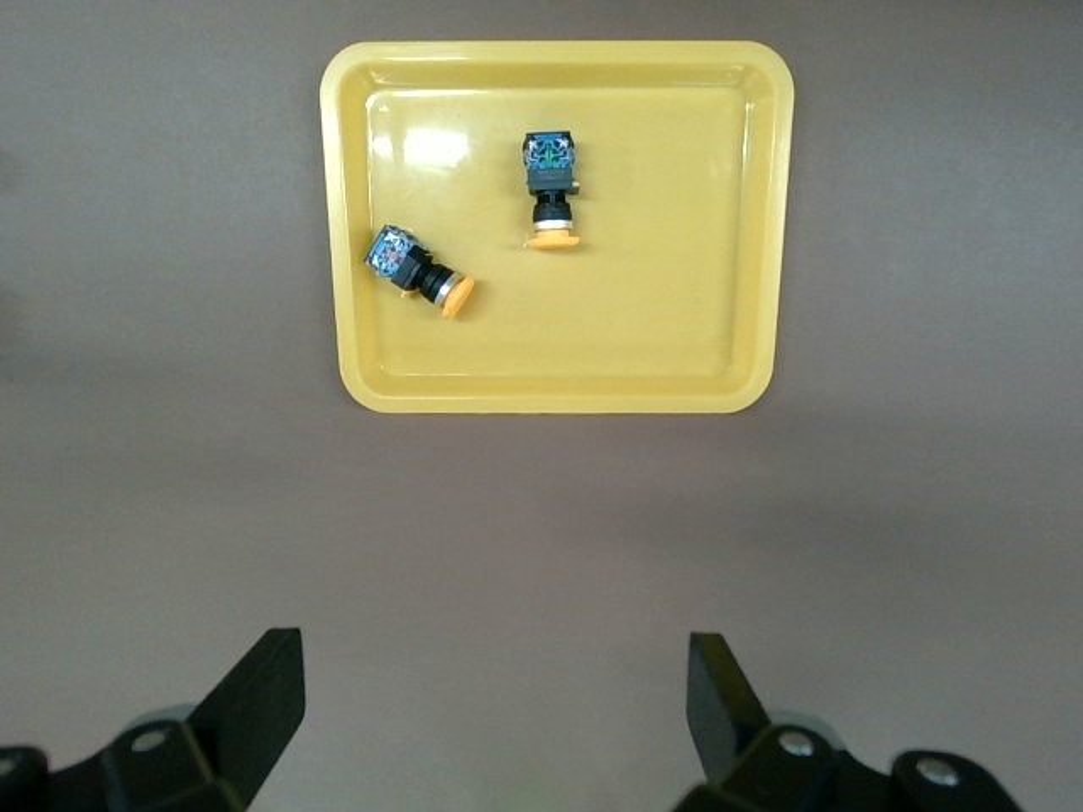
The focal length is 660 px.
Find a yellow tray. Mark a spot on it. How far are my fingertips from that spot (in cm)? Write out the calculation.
Where the fingertips would meet: at (502, 647), depth ≈ 16.4 cm
Yellow tray: at (652, 317), depth ≈ 52.0 cm
Forward = object depth - fingertip depth = 52.0 - 16.4 = 35.6 cm
Right of the fingertips ≈ 9.5 cm
Down from the fingertips ≈ -13.2 cm
Straight-line distance = sqrt(forward^2 + right^2 + down^2) = sqrt(35.6^2 + 9.5^2 + (-13.2)^2) = 39.1 cm
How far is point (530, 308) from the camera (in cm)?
52.0
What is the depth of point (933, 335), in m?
0.52
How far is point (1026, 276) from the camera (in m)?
0.51
